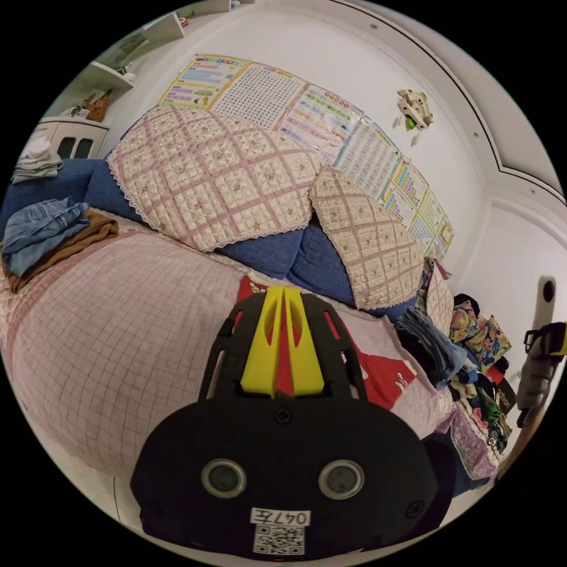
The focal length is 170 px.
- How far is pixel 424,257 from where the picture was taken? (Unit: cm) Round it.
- About 123 cm
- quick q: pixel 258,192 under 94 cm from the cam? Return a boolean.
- True
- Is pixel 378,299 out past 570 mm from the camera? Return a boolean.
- True
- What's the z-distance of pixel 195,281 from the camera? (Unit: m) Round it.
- About 0.44 m
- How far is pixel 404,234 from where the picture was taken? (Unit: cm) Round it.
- About 94 cm
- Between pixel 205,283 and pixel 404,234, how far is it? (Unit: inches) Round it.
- About 48 in
